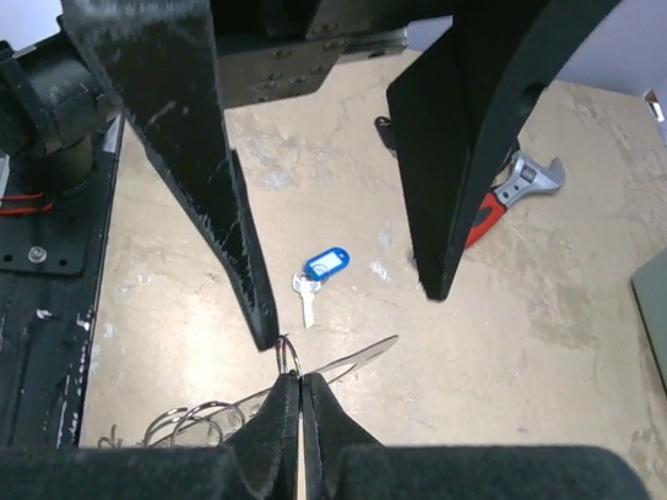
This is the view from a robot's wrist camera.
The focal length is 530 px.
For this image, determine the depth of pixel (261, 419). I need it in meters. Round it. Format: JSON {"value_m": 0.10}
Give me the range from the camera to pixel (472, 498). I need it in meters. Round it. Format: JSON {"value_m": 0.03}
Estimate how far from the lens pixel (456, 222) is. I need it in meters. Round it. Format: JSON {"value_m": 0.16}
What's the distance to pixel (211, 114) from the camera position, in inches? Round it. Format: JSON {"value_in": 4}
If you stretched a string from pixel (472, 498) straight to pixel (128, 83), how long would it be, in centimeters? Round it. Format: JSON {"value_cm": 9}
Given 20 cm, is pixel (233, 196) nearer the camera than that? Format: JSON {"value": true}
